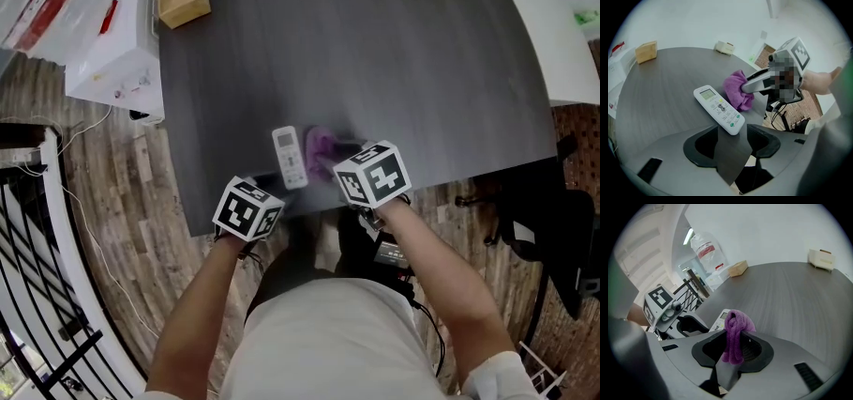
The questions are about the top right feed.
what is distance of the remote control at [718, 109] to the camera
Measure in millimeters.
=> 111 mm.
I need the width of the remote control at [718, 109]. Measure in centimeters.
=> 4.6 cm.
